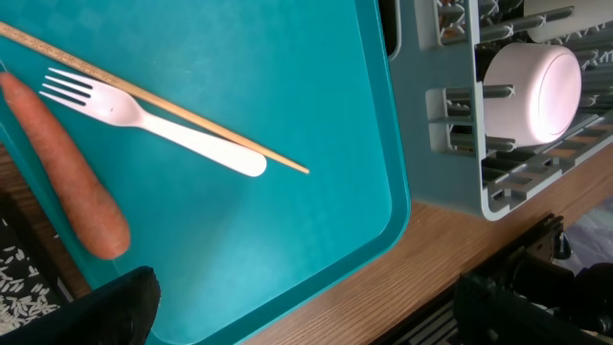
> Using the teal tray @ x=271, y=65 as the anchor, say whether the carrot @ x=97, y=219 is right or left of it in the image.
left
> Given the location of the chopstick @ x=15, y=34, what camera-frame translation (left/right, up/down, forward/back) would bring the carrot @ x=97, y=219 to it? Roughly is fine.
36 mm to the left; 114 mm up; 19 mm back
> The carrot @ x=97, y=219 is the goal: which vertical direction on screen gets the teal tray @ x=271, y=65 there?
down
